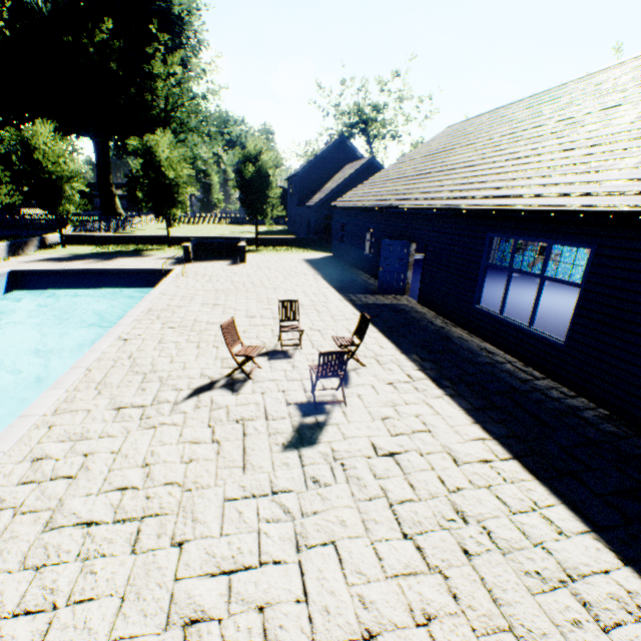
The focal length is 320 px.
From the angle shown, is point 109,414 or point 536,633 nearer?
point 536,633

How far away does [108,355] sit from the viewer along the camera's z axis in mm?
7348

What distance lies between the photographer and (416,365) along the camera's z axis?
24.2 ft

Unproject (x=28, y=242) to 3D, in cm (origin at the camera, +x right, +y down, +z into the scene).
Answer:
(-1855, -493, 2036)

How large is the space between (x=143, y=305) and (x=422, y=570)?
34.8ft

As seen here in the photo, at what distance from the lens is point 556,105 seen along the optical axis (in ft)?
34.1

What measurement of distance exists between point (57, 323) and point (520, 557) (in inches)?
788

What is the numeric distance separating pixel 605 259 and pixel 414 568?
6090 mm

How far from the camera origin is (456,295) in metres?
9.97

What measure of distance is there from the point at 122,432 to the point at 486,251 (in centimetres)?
910

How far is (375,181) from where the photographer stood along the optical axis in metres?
19.4

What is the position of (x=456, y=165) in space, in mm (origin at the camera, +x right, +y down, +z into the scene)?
(5164, -5888, 12195)

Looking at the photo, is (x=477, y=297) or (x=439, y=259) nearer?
(x=477, y=297)

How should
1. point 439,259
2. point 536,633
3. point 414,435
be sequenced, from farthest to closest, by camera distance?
point 439,259 > point 414,435 > point 536,633

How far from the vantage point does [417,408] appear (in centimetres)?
578

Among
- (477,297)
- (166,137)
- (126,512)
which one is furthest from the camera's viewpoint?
(166,137)

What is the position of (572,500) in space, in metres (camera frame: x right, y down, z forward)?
(3.16, 2.25, 4.02)

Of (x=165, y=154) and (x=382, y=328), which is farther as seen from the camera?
(x=165, y=154)

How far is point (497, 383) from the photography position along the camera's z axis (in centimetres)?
673

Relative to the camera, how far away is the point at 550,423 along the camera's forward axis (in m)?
5.49

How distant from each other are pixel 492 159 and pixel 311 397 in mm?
9811

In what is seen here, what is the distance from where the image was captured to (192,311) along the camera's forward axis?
1042cm

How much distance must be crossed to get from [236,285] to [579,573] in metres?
13.1
